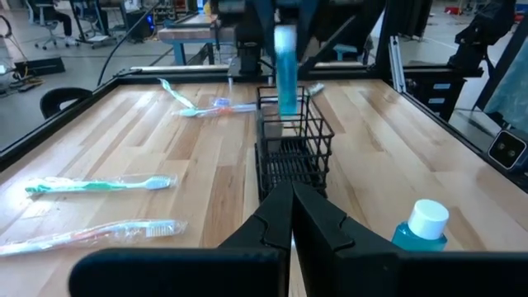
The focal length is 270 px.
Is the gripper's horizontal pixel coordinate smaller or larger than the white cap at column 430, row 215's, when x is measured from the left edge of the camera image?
Smaller.
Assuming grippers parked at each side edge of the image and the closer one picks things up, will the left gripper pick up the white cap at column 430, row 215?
No.
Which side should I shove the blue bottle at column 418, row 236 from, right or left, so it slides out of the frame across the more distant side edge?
Right.
